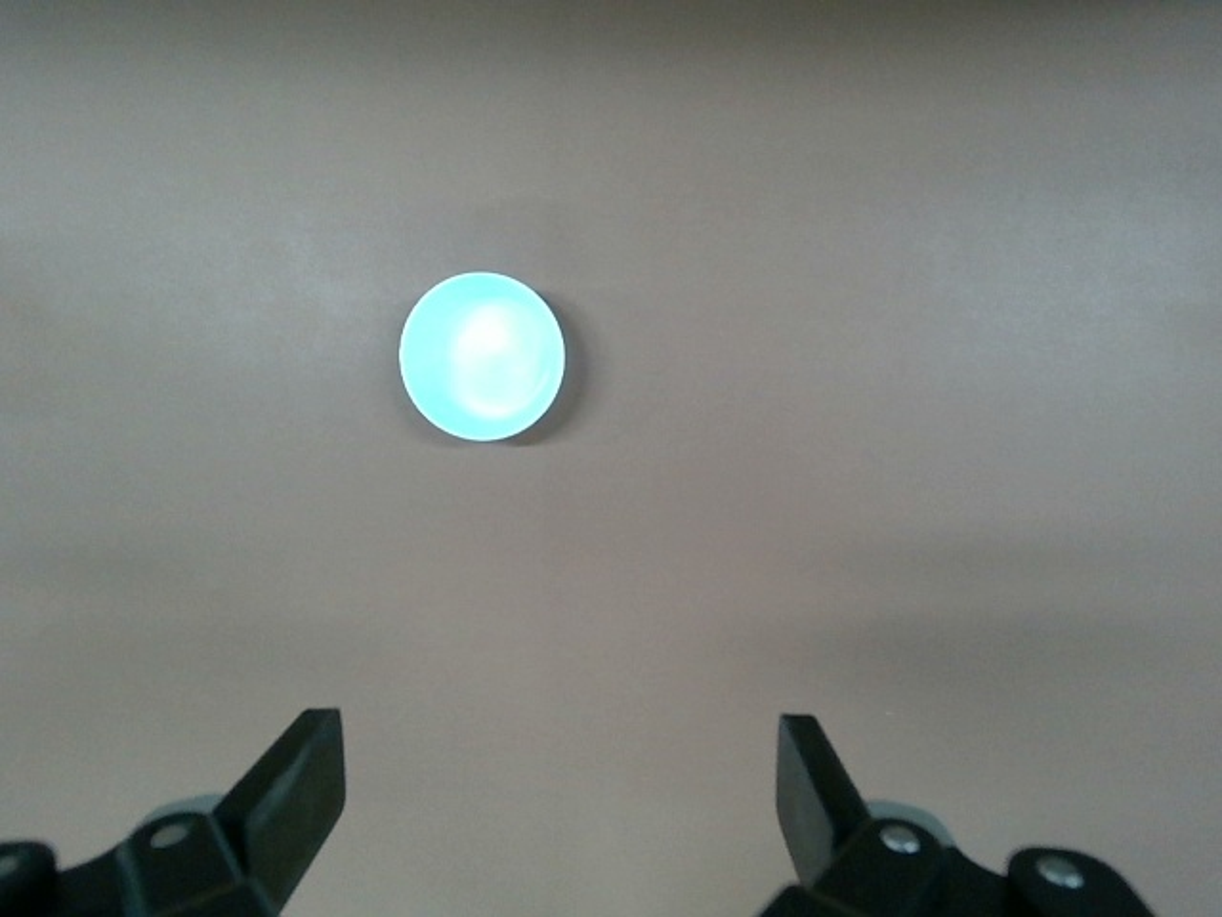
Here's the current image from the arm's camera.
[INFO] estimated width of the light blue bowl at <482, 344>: 4.7 in
